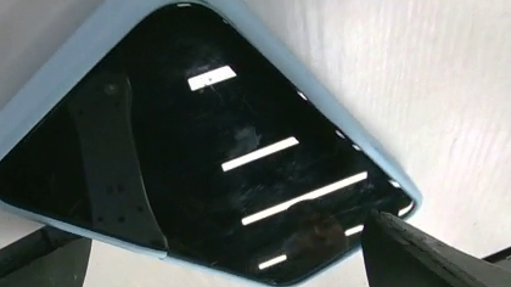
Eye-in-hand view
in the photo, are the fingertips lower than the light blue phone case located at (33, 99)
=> yes
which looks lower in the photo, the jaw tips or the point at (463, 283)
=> the point at (463, 283)
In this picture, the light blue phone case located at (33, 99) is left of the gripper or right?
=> left
